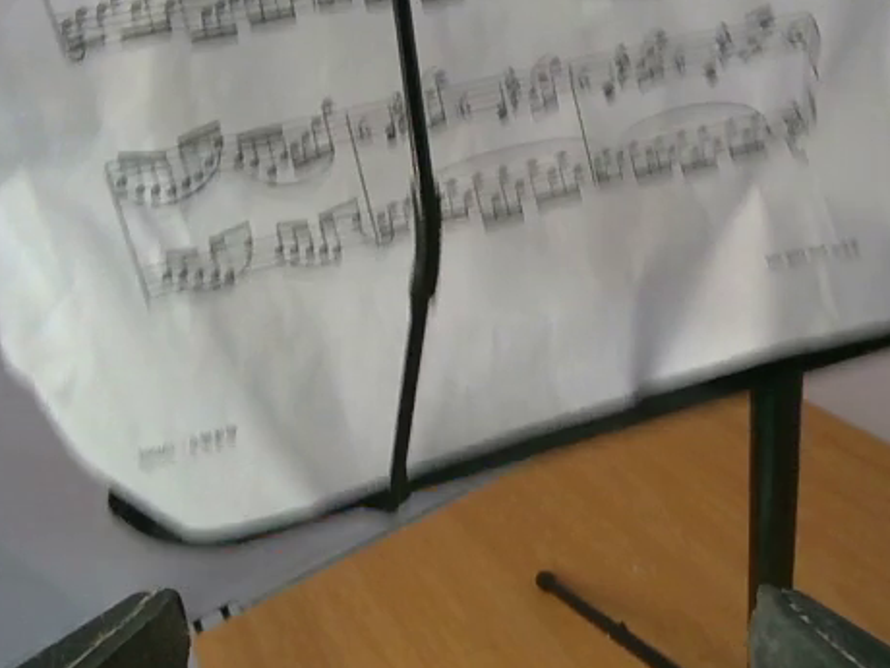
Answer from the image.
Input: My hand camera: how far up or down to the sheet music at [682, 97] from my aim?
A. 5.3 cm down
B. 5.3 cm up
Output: B.
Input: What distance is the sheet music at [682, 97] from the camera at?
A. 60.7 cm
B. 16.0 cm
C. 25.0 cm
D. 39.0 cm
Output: B.
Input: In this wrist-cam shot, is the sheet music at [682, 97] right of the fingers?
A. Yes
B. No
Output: A.
